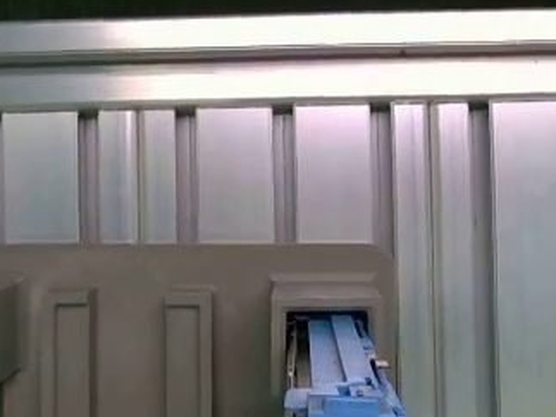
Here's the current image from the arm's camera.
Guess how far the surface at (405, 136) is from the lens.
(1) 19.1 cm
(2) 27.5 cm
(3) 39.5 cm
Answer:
2
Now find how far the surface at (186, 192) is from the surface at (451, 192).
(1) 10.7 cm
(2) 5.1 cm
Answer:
1
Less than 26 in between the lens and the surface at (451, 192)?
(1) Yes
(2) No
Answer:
1
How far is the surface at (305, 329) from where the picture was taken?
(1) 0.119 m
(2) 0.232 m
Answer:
2
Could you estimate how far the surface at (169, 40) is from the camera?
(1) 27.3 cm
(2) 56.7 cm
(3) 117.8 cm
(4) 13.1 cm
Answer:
1
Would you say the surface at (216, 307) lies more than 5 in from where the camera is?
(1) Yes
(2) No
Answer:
1
